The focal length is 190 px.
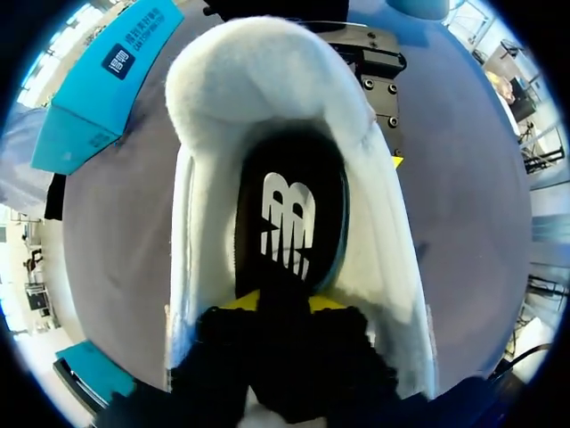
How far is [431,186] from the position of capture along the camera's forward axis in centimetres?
12.4

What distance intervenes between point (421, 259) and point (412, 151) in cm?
9.3

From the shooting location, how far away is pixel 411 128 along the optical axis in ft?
0.420

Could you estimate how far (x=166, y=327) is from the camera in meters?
0.150

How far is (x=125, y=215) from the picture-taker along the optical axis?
0.534 ft

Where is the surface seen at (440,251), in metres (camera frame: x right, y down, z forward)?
(0.137, 0.028, 0.120)

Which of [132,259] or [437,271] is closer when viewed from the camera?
[437,271]

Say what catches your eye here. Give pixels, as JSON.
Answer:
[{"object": "insole", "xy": [289, 222]}]

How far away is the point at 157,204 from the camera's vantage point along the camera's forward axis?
15.6 centimetres

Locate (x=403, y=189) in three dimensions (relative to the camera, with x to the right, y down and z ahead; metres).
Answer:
(0.096, -0.023, 0.128)

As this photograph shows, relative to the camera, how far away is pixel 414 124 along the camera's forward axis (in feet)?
0.418

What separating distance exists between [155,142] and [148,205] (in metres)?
0.071

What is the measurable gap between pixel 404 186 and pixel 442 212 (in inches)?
1.82

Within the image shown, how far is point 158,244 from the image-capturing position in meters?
0.154

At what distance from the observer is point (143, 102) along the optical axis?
172 millimetres

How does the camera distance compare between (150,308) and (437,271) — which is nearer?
(437,271)

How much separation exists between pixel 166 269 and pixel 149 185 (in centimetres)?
8.8
